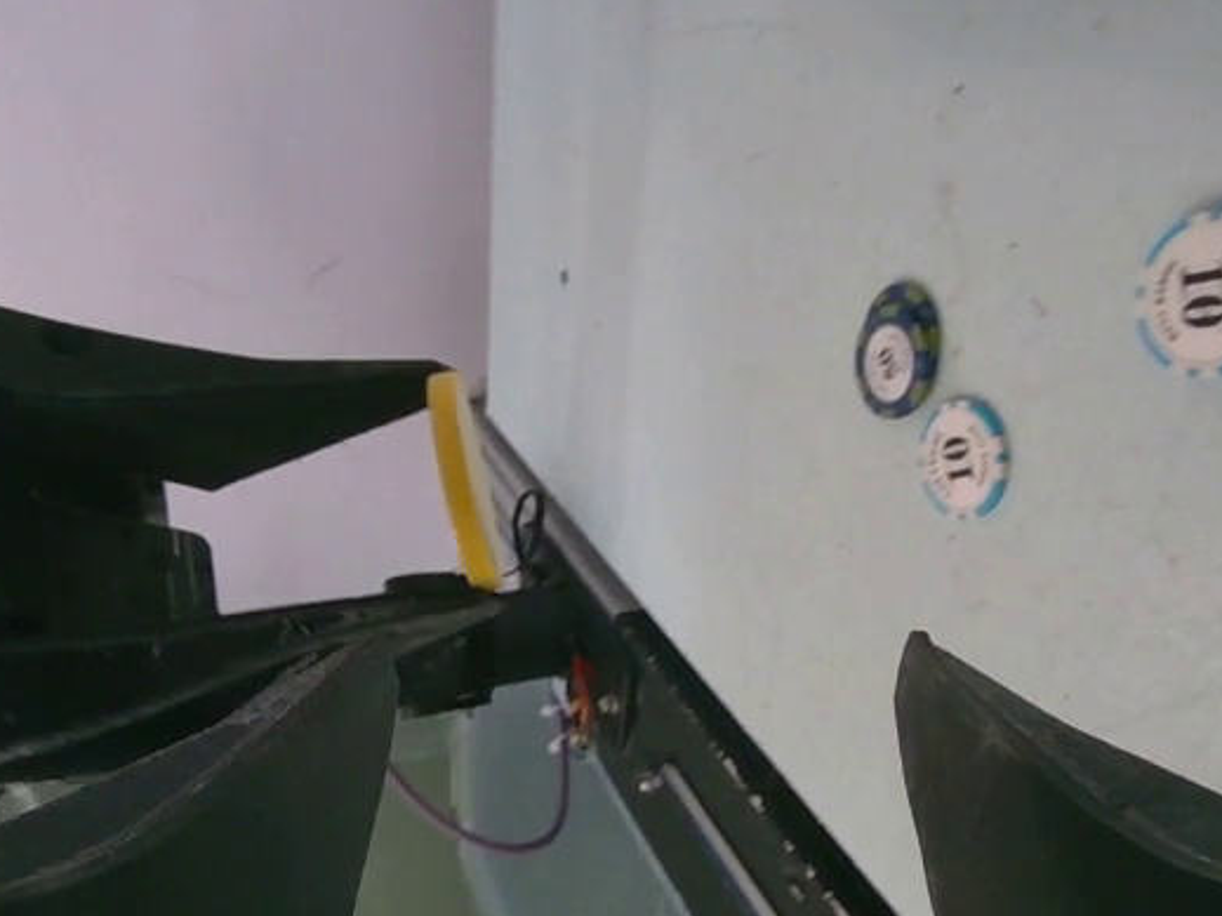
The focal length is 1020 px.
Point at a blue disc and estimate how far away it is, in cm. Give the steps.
Position in the image: (898, 352)
Edge pixels: (898, 283), (898, 417)
Size in pixels = 417 - 283 = 134 px
Real size ≈ 4.7 cm
Depth = focal length · real size / size in pixels = 1020 · 4.7 / 134 = 35.8 cm
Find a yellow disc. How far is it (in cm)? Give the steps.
Position in the image: (455, 434)
Edge pixels: (439, 372), (489, 590)
Size in pixels = √((489 - 439)² + (590 - 372)²) = 224 px
Real size ≈ 4.9 cm
Depth = focal length · real size / size in pixels = 1020 · 4.9 / 224 = 22.3 cm
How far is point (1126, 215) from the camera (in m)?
0.27
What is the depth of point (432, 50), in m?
0.77
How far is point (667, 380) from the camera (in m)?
0.54
